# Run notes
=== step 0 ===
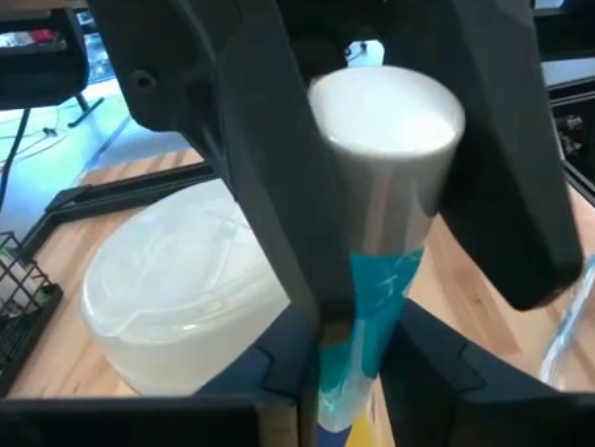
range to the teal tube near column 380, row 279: 6.5 centimeters
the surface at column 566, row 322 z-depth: 32.9 centimeters
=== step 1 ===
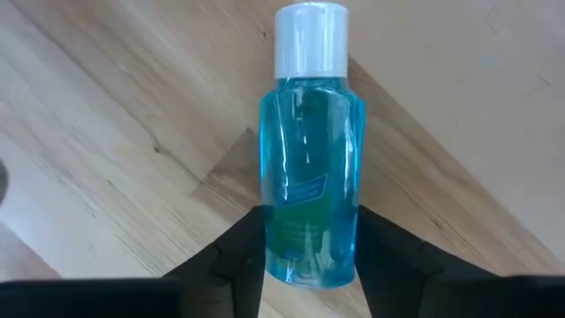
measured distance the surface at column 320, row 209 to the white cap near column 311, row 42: 5.0 centimeters
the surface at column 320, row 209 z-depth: 8.8 centimeters
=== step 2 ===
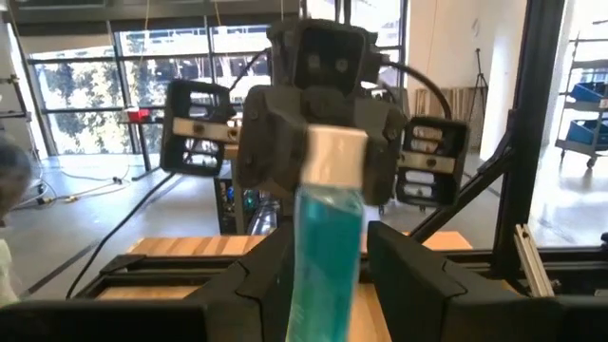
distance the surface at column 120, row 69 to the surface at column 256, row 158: 508.8 centimeters
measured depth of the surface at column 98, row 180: 386.2 centimeters
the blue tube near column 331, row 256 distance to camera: 10.0 centimeters
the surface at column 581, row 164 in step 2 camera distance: 379.1 centimeters
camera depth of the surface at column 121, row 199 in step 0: 68.5 centimeters
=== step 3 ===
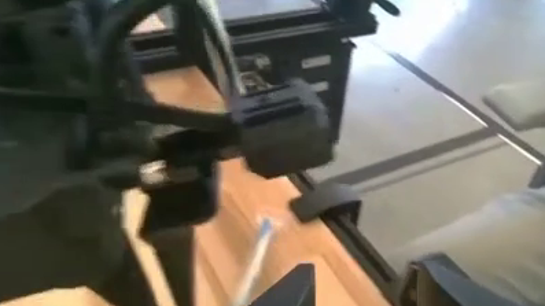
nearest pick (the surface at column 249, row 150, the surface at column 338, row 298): the surface at column 249, row 150
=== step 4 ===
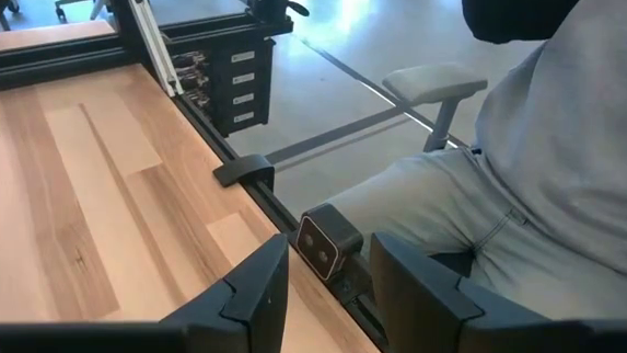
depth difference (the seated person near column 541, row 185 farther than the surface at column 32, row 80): 10.4 centimeters
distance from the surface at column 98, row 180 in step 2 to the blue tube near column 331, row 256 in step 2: 459.4 centimeters
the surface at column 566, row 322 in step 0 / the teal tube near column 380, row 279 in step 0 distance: 33.9 centimeters
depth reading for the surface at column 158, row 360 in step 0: 14.1 centimeters
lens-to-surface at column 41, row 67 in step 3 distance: 14.6 centimeters
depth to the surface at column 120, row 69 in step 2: 429.1 centimeters
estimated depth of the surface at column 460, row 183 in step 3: 167.7 centimeters
